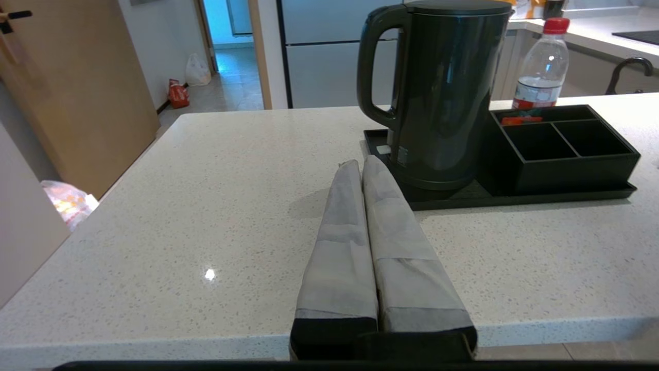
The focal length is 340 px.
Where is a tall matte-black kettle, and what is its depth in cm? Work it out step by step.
Position in the image: (442, 93)
Edges: (357, 71), (489, 102)
Span in the image = sqrt((489 - 357)^2 + (102 - 71)^2) = 136 px
Actual span: about 18.3 cm
Depth = focal length * actual span / span in the image = 340 * 18.3 / 136 = 45.8 cm
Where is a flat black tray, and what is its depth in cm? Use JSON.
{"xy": [515, 199], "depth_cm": 47.0}
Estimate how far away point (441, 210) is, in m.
0.474
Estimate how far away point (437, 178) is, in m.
0.499
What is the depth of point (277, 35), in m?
1.884
